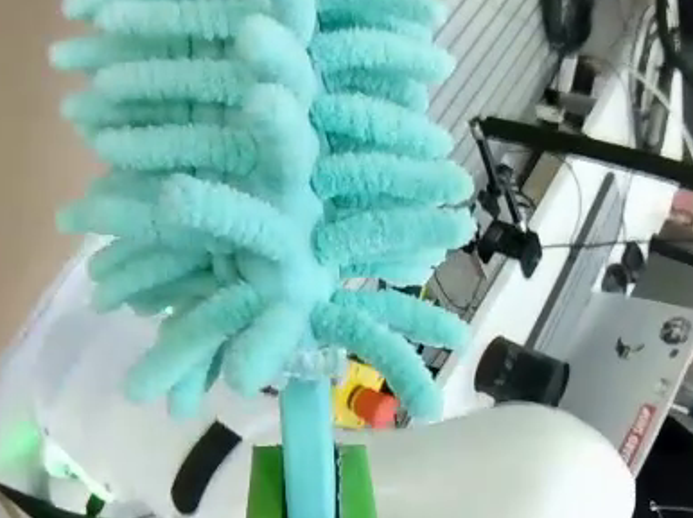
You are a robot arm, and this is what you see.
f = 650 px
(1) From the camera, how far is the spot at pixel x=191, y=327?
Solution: 9.7 centimetres.
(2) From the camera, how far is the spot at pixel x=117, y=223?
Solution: 9.8 centimetres.
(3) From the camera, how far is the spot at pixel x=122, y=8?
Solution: 9.4 centimetres.
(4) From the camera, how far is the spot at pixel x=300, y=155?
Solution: 9.6 centimetres.
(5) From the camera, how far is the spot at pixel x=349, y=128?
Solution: 10.4 centimetres.
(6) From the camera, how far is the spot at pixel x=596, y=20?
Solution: 96.6 centimetres.
